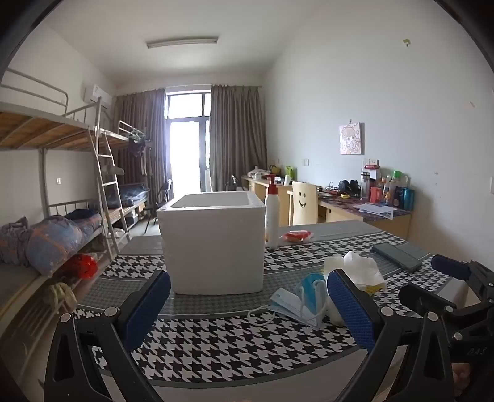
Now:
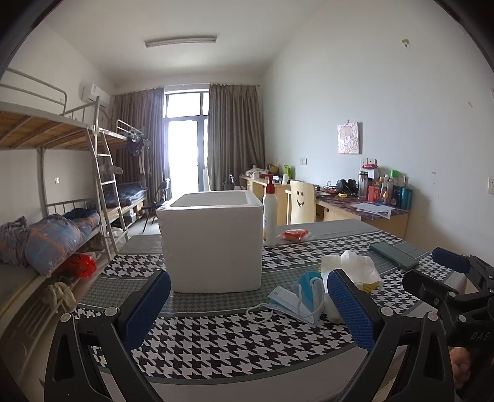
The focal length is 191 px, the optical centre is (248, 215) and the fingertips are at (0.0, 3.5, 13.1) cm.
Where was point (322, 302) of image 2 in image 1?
[325, 304]
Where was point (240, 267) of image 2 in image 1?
[242, 267]
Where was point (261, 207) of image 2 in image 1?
[262, 207]
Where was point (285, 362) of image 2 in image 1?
[287, 366]
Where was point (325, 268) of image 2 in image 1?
[328, 270]
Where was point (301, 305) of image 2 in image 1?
[304, 307]
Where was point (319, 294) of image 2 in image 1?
[322, 297]
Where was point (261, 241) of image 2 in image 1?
[262, 242]
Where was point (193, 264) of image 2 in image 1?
[194, 263]
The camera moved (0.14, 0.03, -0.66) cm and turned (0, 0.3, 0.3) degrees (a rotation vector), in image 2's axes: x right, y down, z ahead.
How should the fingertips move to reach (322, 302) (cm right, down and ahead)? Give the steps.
Same point in image 1: (325, 304)
Lens distortion: too large to triangulate
Depth by eye ≈ 23.2 cm
Right of the camera ≈ 10.4 cm
Down from the camera ≈ 12.1 cm
From the fingertips = (right, down, depth) − fingertips = (10.4, 12.1, 23.2) − (0.0, 3.5, 13.1) = (10.4, 8.6, 10.1) cm
If I closed now, would that point be between the fingertips? no
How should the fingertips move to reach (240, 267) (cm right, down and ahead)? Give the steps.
Same point in image 1: (242, 267)
Lens distortion: small
Without the rotation = (242, 267) rotated by (0, -0.3, -0.3) degrees = (241, 267)
Shift in x = 241 − 240 = 1 px, too small to triangulate
Depth by eye ≈ 31.7 cm
Right of the camera ≈ -1.4 cm
Down from the camera ≈ 8.8 cm
From the fingertips = (right, down, depth) − fingertips = (-1.4, 8.8, 31.7) − (0.0, 3.5, 13.1) = (-1.4, 5.3, 18.6) cm
If I closed now, would that point be between the fingertips? no
